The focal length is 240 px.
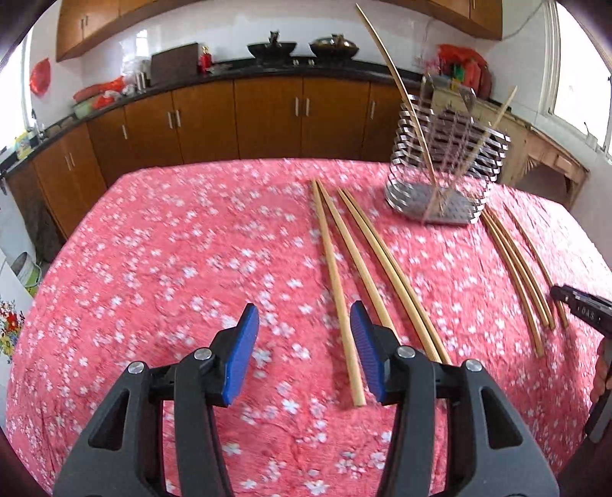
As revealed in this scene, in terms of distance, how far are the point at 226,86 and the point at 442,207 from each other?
1.263 m

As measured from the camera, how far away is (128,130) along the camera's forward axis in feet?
3.417

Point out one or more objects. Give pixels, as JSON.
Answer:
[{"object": "wire utensil holder", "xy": [490, 153]}]

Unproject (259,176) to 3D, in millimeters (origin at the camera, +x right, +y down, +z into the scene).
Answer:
(-62, -98, 308)

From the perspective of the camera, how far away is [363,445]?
0.097 metres

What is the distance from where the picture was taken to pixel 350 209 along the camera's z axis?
255 millimetres

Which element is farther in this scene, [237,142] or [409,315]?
[237,142]

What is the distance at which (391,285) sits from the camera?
0.185m

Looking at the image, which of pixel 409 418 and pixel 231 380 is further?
pixel 231 380

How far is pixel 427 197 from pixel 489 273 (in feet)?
0.415

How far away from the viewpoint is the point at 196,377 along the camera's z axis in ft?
0.199

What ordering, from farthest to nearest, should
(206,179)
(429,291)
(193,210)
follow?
(206,179) → (193,210) → (429,291)

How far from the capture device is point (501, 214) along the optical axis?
28.8 cm

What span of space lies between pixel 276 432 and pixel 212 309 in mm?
98

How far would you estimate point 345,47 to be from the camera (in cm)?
100.7

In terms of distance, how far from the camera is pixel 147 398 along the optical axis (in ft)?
0.169

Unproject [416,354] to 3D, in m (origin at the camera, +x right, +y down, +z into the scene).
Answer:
(0.039, 0.037, 0.071)

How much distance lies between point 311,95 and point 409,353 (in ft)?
4.362
